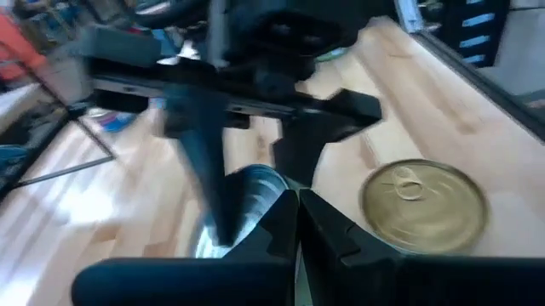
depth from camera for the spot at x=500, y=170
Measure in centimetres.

about 23.8 cm

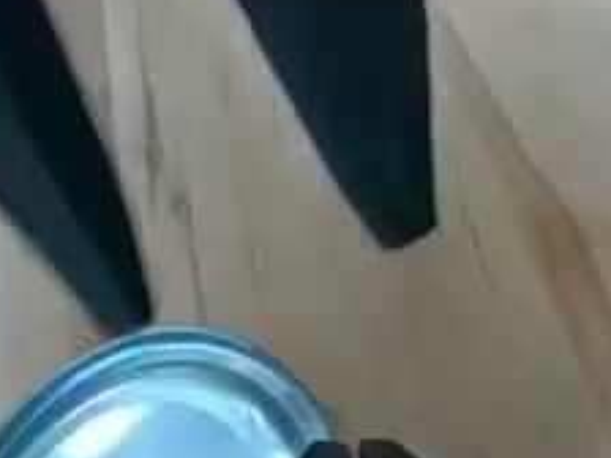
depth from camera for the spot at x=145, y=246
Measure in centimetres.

about 21.7 cm

